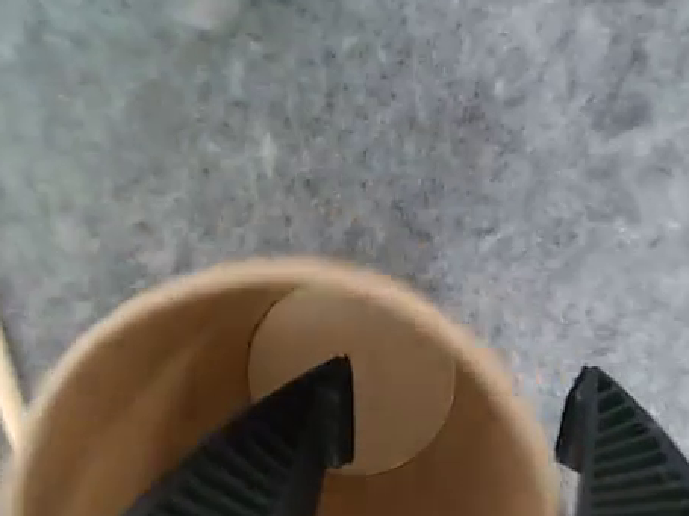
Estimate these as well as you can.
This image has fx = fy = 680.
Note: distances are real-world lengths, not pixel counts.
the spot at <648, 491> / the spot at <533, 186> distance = 9 centimetres
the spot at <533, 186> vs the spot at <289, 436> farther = the spot at <533, 186>
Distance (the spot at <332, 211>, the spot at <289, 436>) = 8 centimetres
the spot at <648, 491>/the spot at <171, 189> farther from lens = the spot at <171, 189>
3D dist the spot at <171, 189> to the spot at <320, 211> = 4 centimetres
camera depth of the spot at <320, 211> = 17 centimetres
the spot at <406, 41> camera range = 17 centimetres
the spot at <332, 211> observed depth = 17 centimetres
